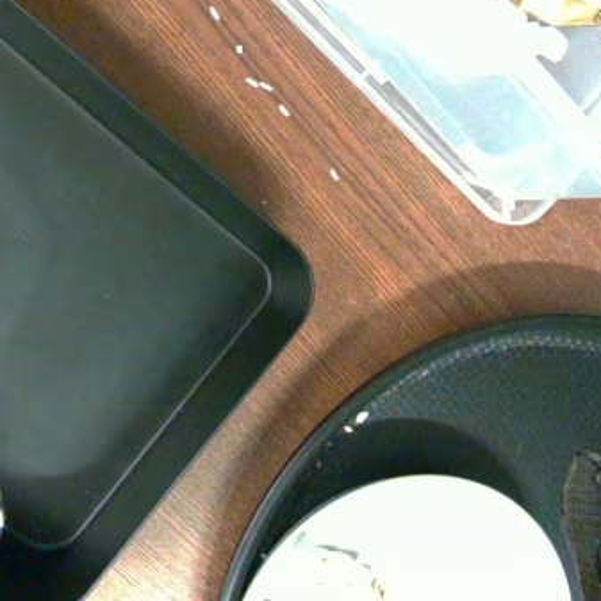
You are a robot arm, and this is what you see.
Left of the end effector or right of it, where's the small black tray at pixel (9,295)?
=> Left.
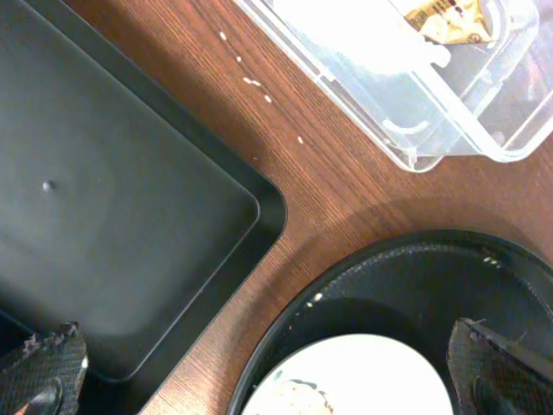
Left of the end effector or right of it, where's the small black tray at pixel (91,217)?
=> Left.
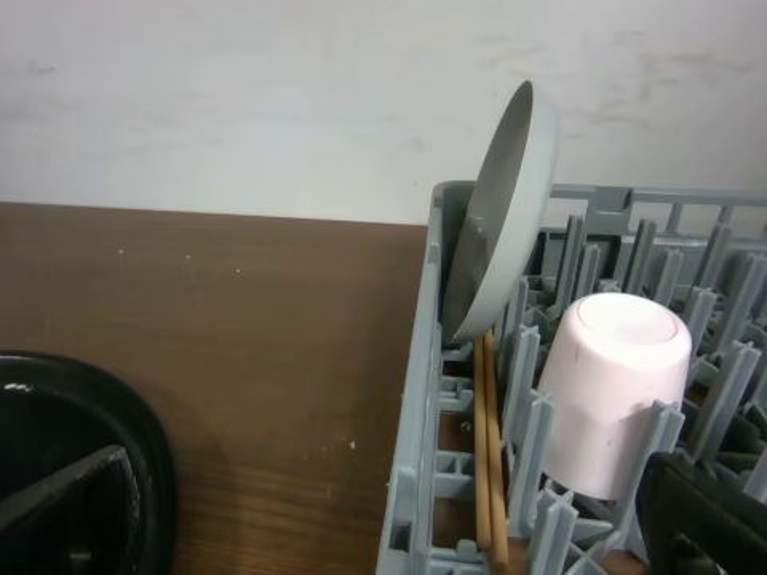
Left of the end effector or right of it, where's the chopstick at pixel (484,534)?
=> Right.
